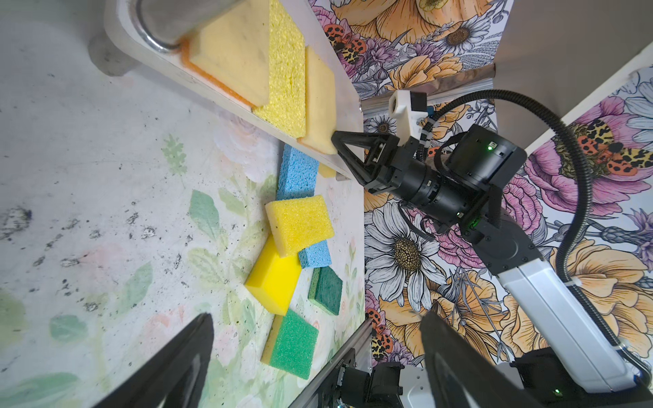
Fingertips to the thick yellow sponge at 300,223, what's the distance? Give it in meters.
That's about 0.233 m.
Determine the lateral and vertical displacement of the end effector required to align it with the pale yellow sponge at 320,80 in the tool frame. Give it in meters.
Approximately 0.002 m right and 0.081 m up.
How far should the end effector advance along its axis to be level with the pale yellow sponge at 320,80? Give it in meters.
Around 0.284 m forward.
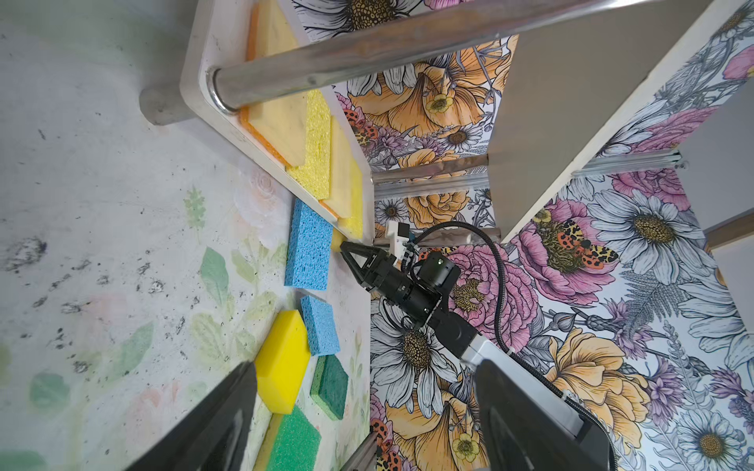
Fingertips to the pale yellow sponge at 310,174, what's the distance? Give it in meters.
That's about 0.221 m.
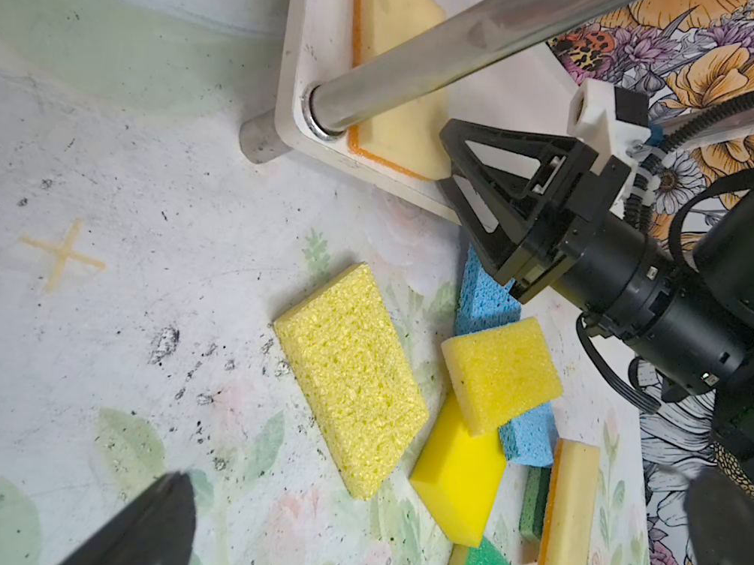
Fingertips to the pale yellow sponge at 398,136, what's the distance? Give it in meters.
That's about 0.212 m.
